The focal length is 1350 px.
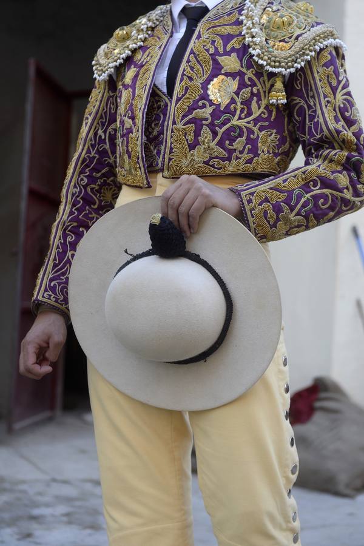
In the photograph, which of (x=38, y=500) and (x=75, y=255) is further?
(x=38, y=500)

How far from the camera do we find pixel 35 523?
16.8 ft

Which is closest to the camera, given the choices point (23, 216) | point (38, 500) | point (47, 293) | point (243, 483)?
point (243, 483)

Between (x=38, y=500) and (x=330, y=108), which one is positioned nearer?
(x=330, y=108)

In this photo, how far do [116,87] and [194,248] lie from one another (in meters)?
0.78

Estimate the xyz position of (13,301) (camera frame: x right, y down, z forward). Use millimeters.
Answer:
(-1290, 221, 10383)

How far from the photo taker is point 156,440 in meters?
2.55

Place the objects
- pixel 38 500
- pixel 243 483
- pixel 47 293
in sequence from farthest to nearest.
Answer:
1. pixel 38 500
2. pixel 47 293
3. pixel 243 483

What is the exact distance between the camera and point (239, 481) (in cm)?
230

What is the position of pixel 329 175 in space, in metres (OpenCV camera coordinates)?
(0.26, -0.17, 2.37)

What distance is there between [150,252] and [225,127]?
0.31 metres

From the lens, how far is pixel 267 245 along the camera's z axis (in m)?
2.68

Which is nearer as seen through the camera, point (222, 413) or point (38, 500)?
point (222, 413)

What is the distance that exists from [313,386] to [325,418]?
387 millimetres

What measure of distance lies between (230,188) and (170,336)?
13.0 inches

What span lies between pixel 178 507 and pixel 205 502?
147mm

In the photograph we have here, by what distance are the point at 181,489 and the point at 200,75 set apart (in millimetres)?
791

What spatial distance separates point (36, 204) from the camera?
28.6 feet

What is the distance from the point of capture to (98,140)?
3.00m

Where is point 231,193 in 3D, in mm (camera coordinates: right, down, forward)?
(87, -139, 2385)

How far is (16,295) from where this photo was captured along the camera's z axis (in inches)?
321

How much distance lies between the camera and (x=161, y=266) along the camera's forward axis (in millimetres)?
2256

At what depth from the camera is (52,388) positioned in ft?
30.7
